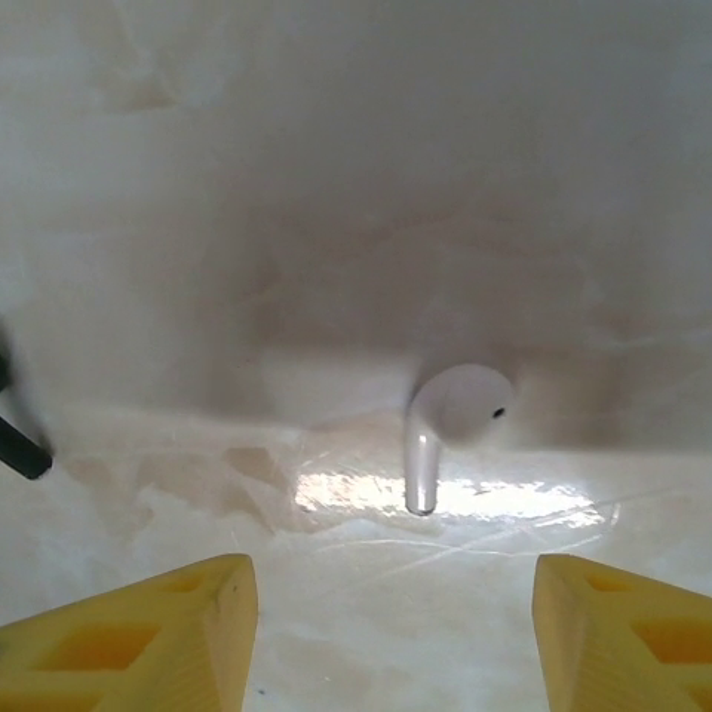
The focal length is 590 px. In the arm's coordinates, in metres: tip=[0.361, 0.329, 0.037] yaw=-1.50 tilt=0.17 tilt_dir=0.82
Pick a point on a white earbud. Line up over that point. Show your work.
White earbud: at (447, 427)
Spot straight below the gripper: (410, 494)
Gap right in the image ≈ 0.007 m
Gap up in the image ≈ 0.016 m
Image right, in the arm's axes = (cos(yaw), sin(yaw)) = (cos(-1.50), sin(-1.50)) = (0.071, -0.997)
Image up, in the arm's axes = (-sin(yaw), cos(yaw)) = (0.997, 0.071)
Move = gap right × image right + gap up × image up = 0.007 × (0.071, -0.997) + 0.016 × (0.997, 0.071) = (0.016, -0.006) m
Goal = tip + move = (0.361, 0.329) + (0.016, -0.006) = (0.377, 0.323) m
Distance to move = √(0.016² + (-0.006)²) = 0.017 m
Already lined up (within 0.02 m)? 0.017 < 0.02, so yes
